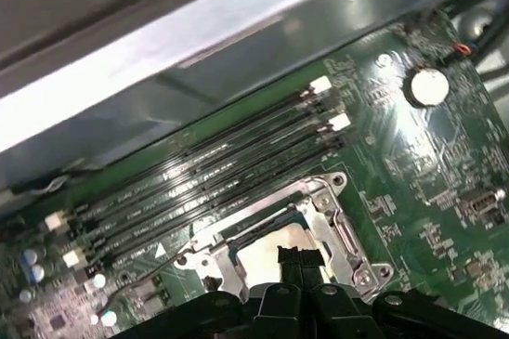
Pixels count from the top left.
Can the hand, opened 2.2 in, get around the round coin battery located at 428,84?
Yes

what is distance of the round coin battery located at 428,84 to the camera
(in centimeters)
The camera is 19.7 cm from the round coin battery located at 428,84.

